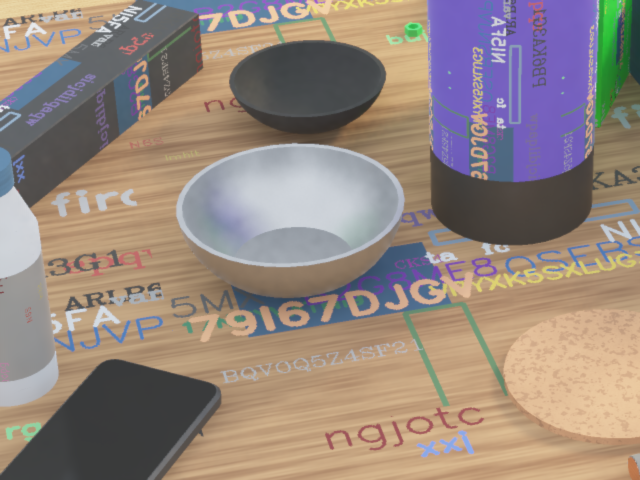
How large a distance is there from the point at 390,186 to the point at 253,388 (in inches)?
5.75

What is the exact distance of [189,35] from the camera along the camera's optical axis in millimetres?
1284

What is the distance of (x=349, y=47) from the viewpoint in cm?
127.0

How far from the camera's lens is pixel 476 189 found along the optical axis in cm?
111.9

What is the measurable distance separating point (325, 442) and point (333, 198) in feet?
0.619

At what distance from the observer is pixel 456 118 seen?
3.621ft

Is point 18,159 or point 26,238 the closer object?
point 26,238

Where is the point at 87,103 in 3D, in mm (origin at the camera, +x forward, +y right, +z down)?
(1206, -131, -77)

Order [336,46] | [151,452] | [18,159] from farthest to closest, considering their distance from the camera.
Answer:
[336,46] > [18,159] > [151,452]

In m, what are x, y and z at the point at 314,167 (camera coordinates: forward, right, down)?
(1.151, -0.003, -0.039)

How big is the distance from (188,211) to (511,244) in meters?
0.172

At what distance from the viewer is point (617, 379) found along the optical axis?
1.025 m

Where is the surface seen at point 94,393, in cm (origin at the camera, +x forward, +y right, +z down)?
(102.7, -10.9, 7.4)

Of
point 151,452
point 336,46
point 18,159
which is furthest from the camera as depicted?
point 336,46

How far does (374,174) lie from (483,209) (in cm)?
6.1

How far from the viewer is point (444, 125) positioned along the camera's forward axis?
1.114 m

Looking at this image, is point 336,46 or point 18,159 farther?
point 336,46

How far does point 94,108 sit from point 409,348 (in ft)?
0.869

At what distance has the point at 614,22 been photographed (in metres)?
1.217

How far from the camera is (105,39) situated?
1264mm

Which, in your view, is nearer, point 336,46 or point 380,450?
point 380,450

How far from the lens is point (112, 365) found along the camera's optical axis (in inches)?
41.14
